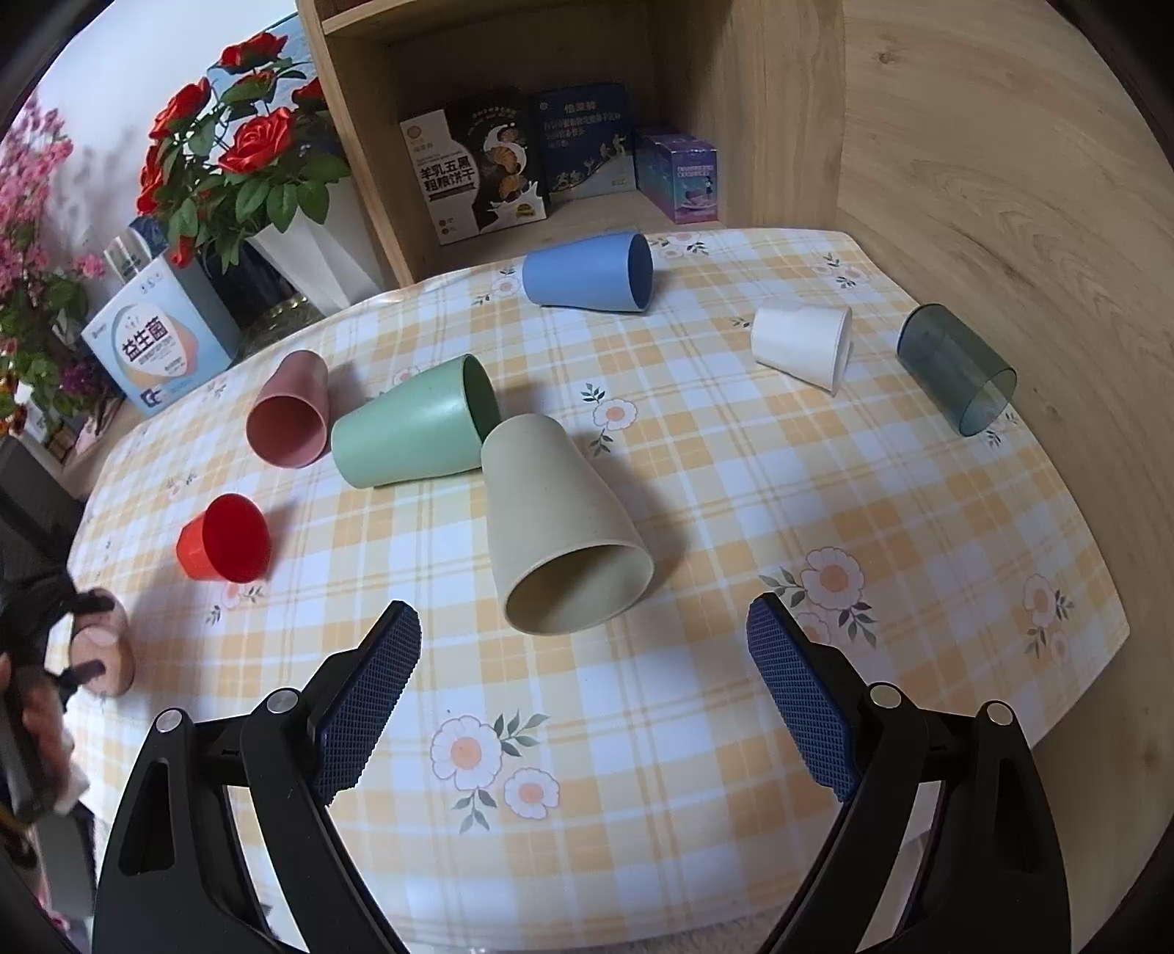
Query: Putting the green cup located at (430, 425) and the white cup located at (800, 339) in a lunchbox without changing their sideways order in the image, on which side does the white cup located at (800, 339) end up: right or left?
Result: Right
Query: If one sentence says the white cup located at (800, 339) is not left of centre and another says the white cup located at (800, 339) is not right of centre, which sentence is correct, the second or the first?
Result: The first
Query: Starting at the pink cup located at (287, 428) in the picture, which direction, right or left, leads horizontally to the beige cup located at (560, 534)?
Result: Right
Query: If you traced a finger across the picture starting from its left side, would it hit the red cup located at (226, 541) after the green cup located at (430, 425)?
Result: No
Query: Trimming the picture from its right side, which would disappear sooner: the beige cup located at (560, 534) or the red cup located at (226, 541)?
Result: The beige cup
